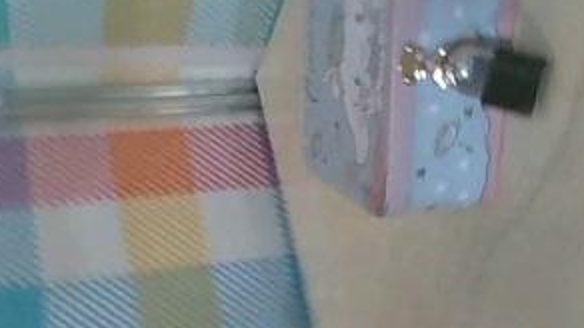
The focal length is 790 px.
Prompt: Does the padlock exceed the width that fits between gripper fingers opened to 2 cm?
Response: yes

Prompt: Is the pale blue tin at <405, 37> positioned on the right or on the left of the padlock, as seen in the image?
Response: left

